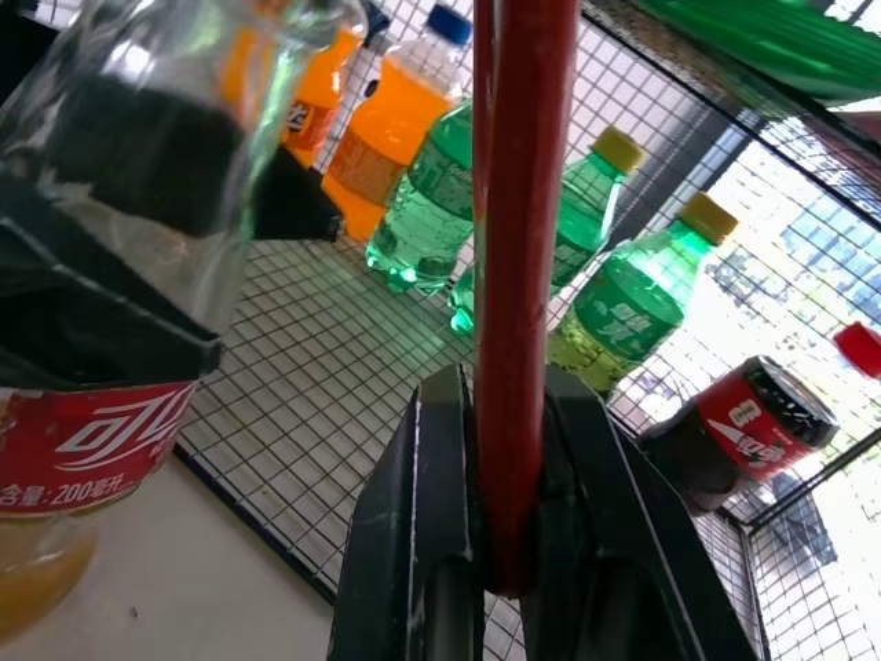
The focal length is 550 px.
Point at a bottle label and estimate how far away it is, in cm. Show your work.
Pixel: (365, 171)
Endpoints: (337, 151), (394, 189)
Apparent span = √((394 - 337)² + (189 - 151)²) = 69 px
Actual span ≈ 4.8 cm
Distance from the camera = focal length × actual span / apparent span = 550 × 4.8 / 69 = 38.3 cm
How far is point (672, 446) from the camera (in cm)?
33.9
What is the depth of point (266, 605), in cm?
18.4
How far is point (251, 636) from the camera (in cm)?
17.4
